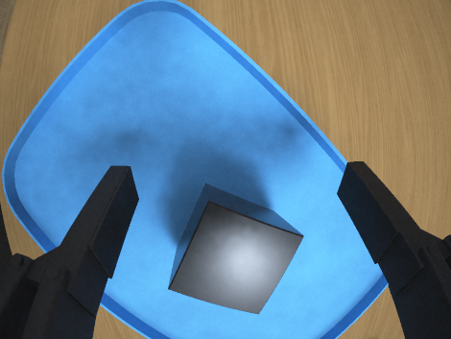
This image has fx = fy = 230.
Does reaching the tray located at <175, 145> mean moving the hand left or right?
Left
What's the forward offset of the tray from the fingertips along the tool axis?
4.6 centimetres
Hey, is the block located at <232, 252> within 1.8 centimetres of your fingertips right now? True or false?
False
